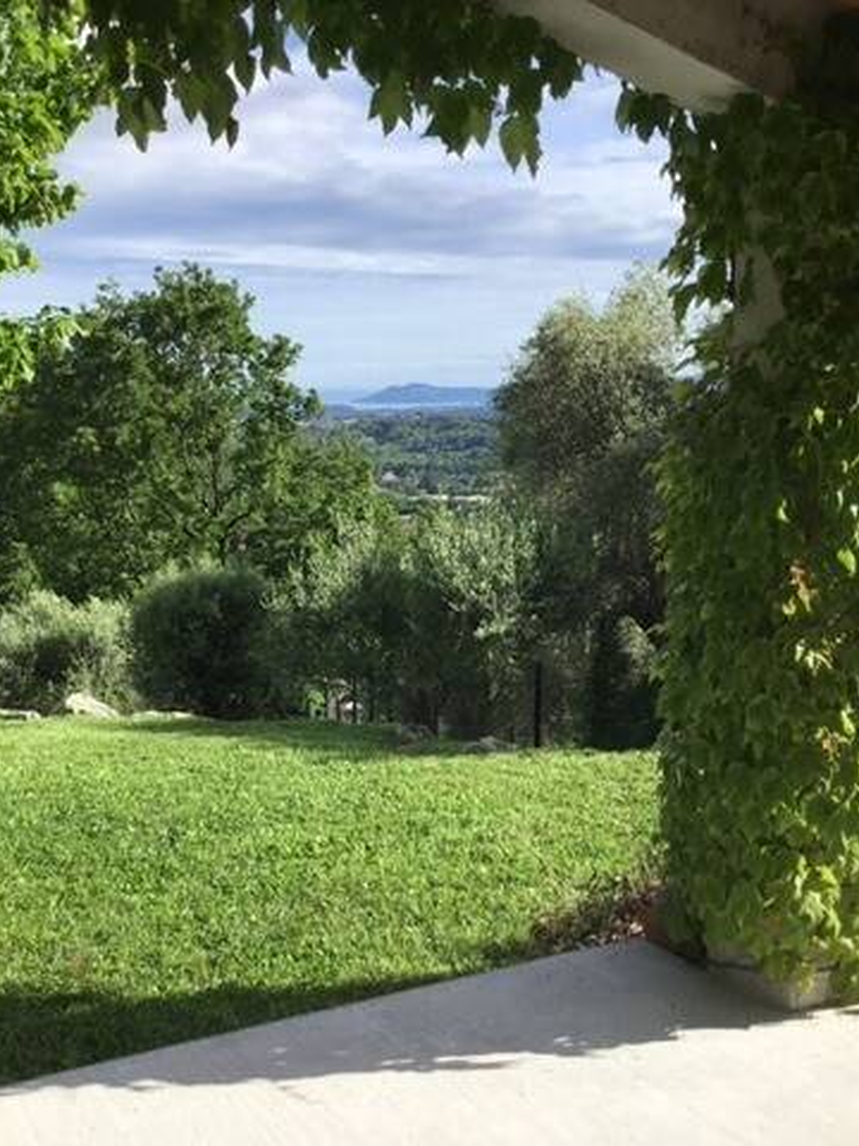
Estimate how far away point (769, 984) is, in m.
3.66
